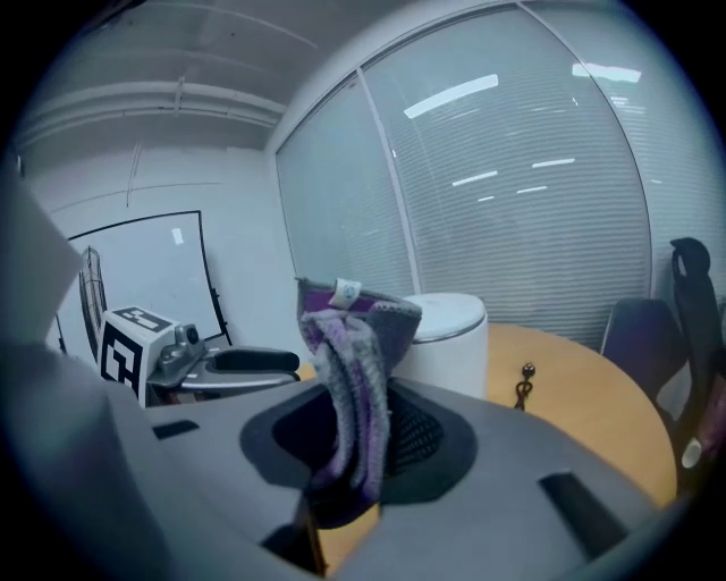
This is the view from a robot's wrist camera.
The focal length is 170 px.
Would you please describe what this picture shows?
A fisheye view from a gripper shows a grey and purple fabric item held over a round wooden table, with a white cylindrical container, a whiteboard and glass panels with blinds in the background.
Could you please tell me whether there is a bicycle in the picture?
No, there is no bicycle in the picture.
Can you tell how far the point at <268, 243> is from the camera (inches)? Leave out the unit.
55.7
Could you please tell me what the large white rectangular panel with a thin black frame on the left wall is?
It is a whiteboard.
